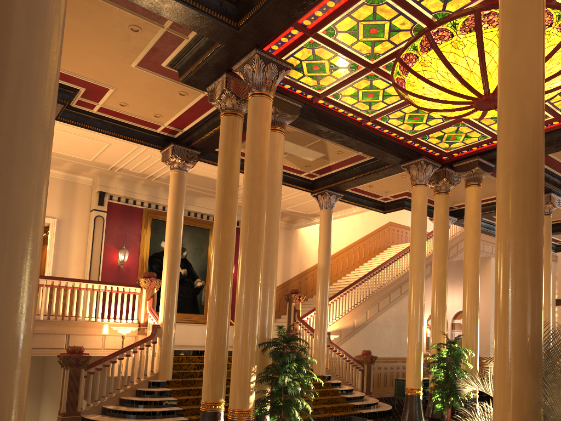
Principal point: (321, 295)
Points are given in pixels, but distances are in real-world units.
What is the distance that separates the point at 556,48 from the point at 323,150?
5527 millimetres

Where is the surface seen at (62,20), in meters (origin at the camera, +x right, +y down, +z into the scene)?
(-0.87, -0.93, 1.60)

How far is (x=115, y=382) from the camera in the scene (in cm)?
1217

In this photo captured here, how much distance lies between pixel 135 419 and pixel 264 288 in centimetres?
349

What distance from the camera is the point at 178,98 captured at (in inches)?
345

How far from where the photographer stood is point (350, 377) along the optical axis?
13411mm

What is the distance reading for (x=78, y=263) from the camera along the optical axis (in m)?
13.6

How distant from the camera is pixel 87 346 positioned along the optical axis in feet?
33.4

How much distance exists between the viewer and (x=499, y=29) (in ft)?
12.8

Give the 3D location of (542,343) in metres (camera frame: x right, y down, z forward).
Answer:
(1.68, 0.36, 3.55)

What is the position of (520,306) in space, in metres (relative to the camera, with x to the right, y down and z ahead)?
(1.50, 0.08, 3.52)

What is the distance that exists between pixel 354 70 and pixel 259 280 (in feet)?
12.3

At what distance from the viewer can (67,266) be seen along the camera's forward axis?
13434 mm

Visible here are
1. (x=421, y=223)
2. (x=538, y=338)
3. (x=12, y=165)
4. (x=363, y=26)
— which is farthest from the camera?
(x=421, y=223)

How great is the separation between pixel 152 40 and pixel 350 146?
14.1 ft

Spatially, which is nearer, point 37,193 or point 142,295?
point 37,193

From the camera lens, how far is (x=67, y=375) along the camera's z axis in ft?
28.5

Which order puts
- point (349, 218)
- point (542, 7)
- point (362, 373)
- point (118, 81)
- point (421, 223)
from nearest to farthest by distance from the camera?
point (542, 7) < point (118, 81) < point (421, 223) < point (362, 373) < point (349, 218)

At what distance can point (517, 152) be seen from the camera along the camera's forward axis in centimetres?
363

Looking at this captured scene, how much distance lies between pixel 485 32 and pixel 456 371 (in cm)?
591

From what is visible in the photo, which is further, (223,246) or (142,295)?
(142,295)

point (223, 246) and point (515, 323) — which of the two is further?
point (223, 246)

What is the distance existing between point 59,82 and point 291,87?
4028 millimetres
